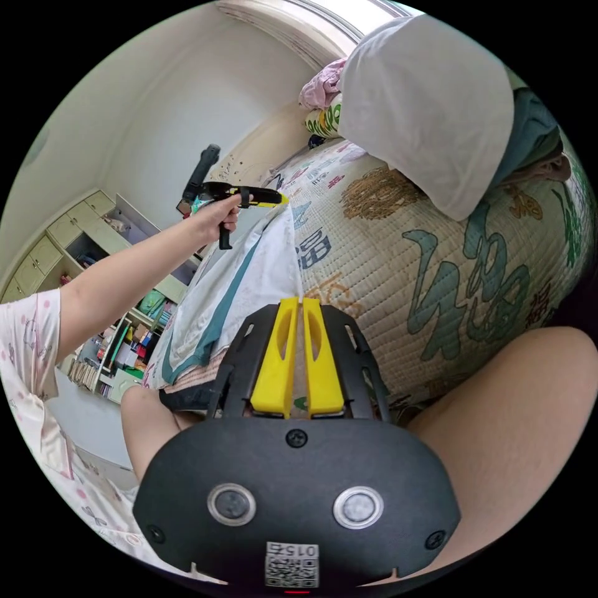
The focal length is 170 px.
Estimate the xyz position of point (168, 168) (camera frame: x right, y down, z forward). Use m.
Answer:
(-2.796, -2.981, 2.557)

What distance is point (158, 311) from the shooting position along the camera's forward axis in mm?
3716

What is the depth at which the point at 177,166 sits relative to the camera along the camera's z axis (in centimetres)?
258.7

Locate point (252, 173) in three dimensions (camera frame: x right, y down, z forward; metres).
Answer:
(-0.904, -2.771, 3.084)

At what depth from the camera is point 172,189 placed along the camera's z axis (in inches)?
117.17

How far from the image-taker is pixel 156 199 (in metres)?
3.025

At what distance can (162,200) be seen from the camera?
311.7cm

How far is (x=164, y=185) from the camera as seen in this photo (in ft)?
9.338

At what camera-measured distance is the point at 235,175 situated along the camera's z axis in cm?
307.2

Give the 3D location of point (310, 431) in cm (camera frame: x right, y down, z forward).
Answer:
(0.5, 4.1, 4.7)

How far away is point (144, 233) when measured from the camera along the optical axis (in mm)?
3621

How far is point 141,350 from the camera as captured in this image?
3.212m
